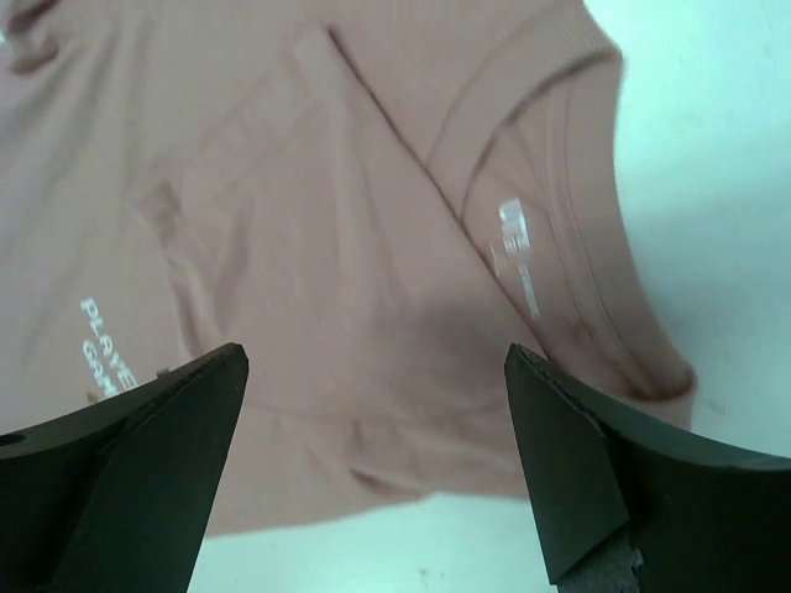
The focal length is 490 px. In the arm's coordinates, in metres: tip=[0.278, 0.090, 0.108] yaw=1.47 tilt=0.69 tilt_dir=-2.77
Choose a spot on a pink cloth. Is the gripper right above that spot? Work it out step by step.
Pink cloth: at (375, 203)
Where the gripper would land: (452, 287)
Error right in the picture ~ -0.040 m
Error up in the picture ~ 0.039 m
Picture right, in the arm's axes = (cos(yaw), sin(yaw)) = (cos(1.47), sin(1.47)) = (0.101, 0.995)
Picture up, in the arm's axes = (-sin(yaw), cos(yaw)) = (-0.995, 0.101)
Move = error right * picture right + error up * picture up = -0.040 * (0.101, 0.995) + 0.039 * (-0.995, 0.101) = (-0.043, -0.036) m
Goal = tip + move = (0.278, 0.090) + (-0.043, -0.036) = (0.235, 0.054) m
Distance to move = sqrt((-0.043)**2 + (-0.036)**2) = 0.056 m
Lined up (within 0.02 m)? 0.056 >= 0.02, so no
